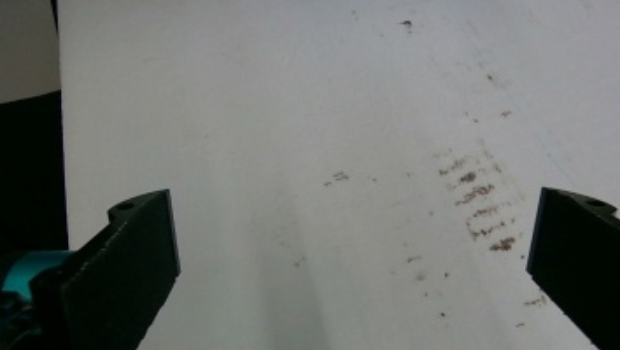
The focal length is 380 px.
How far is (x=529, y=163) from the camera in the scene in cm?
24.4

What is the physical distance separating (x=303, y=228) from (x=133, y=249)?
149 mm

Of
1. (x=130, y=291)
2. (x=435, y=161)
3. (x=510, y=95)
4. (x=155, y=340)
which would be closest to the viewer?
(x=130, y=291)

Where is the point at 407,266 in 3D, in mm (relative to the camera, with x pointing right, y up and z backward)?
(55, -52, -214)

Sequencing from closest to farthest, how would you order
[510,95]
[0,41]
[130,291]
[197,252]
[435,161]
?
[130,291] → [197,252] → [435,161] → [510,95] → [0,41]

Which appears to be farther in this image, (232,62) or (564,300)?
(232,62)

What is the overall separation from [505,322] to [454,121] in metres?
0.13

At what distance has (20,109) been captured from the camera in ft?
1.26

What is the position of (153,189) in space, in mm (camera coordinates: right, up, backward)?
(-96, -9, -232)

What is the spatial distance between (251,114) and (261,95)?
1.7 cm

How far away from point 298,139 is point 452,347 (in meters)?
0.15

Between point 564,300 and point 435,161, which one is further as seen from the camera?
point 435,161

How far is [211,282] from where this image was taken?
0.21 meters

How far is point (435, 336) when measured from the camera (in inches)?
7.79

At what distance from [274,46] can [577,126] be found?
0.720ft

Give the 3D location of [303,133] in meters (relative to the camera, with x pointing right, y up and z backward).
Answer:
(-0.004, 0.027, -0.251)

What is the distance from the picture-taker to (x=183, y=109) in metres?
0.26

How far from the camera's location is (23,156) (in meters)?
0.35

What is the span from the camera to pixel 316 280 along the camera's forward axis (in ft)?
0.69

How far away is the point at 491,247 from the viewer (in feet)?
0.72

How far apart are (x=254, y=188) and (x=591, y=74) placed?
25.8cm

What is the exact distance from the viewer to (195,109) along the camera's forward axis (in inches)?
10.18

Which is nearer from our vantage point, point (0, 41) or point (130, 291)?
point (130, 291)
